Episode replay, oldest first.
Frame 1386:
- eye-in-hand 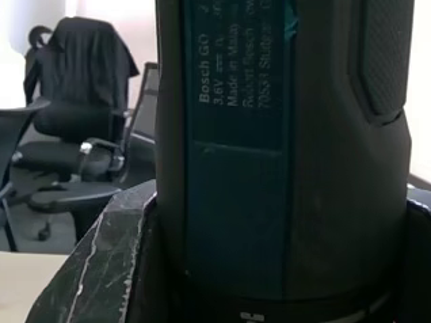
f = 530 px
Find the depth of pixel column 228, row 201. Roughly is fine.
3 inches.

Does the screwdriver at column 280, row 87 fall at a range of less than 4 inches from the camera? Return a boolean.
True

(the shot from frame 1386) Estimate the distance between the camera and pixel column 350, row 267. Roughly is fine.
3 inches.

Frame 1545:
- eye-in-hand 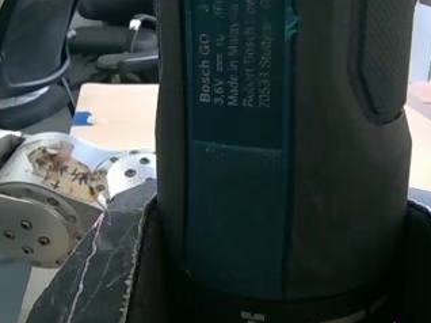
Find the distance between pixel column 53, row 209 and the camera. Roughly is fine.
10 inches.

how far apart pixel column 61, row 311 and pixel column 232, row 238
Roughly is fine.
1 inch.

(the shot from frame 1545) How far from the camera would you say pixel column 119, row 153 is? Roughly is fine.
10 inches.

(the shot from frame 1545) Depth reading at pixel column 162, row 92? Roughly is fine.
3 inches.

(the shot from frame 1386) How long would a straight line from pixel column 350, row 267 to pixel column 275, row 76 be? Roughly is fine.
1 inch.

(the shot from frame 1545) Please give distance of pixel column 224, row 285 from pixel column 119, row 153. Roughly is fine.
8 inches.

